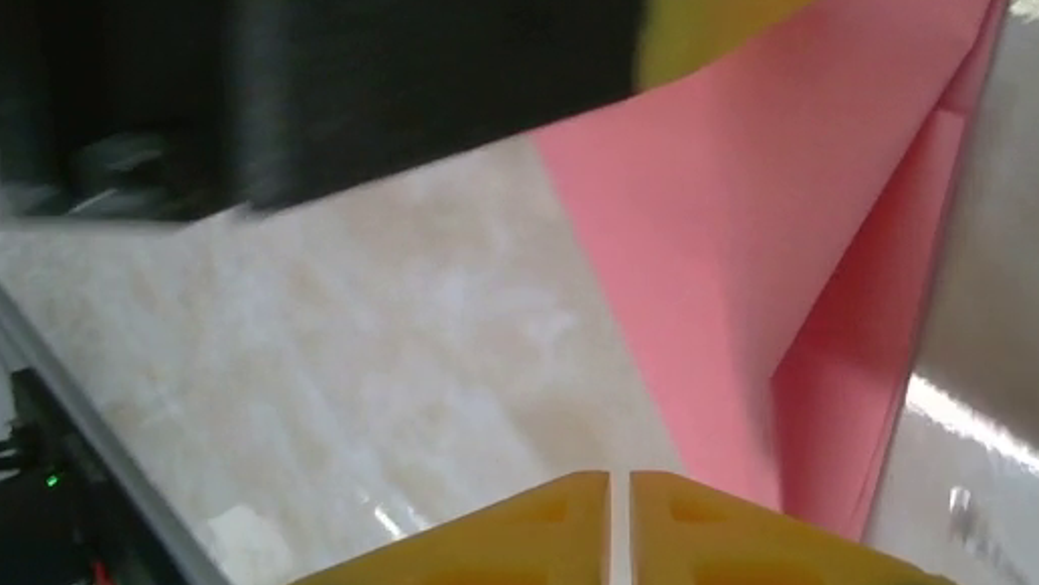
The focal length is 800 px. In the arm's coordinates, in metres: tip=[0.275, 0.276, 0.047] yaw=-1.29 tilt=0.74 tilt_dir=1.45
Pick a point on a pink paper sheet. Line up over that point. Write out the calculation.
Pink paper sheet: pixel (789, 168)
Spot straight below the gripper: (777, 404)
Offset right in the image ≈ 0.001 m
Offset up in the image ≈ 0.037 m
Image right, in the arm's axes = (cos(yaw), sin(yaw)) = (cos(-1.29), sin(-1.29)) = (0.277, -0.961)
Image up, in the arm's axes = (-sin(yaw), cos(yaw)) = (0.961, 0.277)
Move = offset right · image right + offset up · image up = 0.001 · (0.277, -0.961) + 0.037 · (0.961, 0.277) = (0.036, 0.009) m
Target = tip + move = (0.275, 0.276) + (0.036, 0.009) = (0.311, 0.285) m
Distance to move = √(0.036² + 0.009²) = 0.037 m
Lined up to begin with (within 0.02 m)? 0.037 ≥ 0.02, so no
